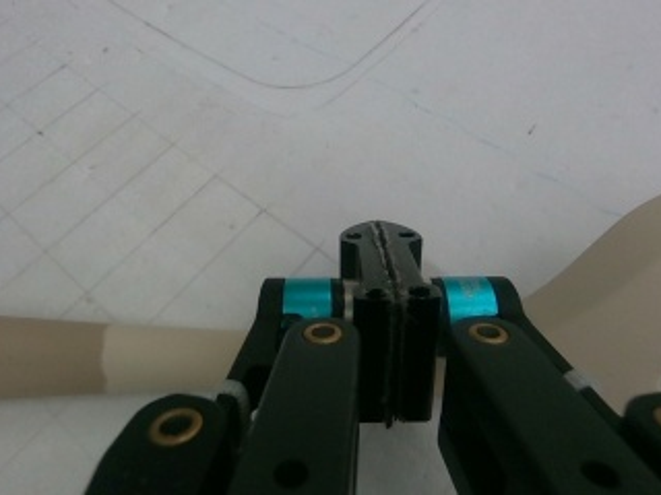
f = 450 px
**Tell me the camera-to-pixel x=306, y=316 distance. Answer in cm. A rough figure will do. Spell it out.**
eight centimetres

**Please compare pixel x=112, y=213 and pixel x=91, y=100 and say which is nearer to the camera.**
pixel x=112, y=213

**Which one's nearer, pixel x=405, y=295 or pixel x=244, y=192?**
pixel x=405, y=295

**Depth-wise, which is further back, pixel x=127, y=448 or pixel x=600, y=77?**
pixel x=600, y=77

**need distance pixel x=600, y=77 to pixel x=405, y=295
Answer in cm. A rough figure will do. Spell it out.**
twelve centimetres

